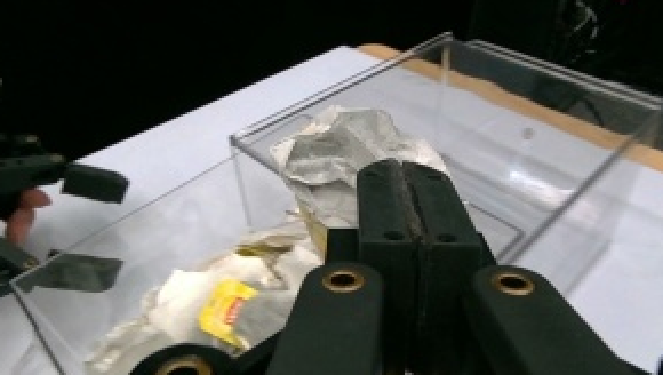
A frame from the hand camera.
### what depth is the surface at (60, 305) at
Answer in millimetres.
approximately 233 millimeters

### Quick one: depth of the crinkled silvery white packet seen at (348, 156) (millimetres)?
approximately 141 millimeters

### How far apart are the crinkled silvery white packet seen at (348, 156) and the surface at (106, 318) in real space, point to point (millimetres)?
approximately 182 millimeters

### Can you tell how far the surface at (618, 280) is from the camera (millimetres)?
approximately 312 millimeters

### Where along the depth axis is the surface at (648, 298), counting from the camera (millimetres)?
approximately 299 millimeters

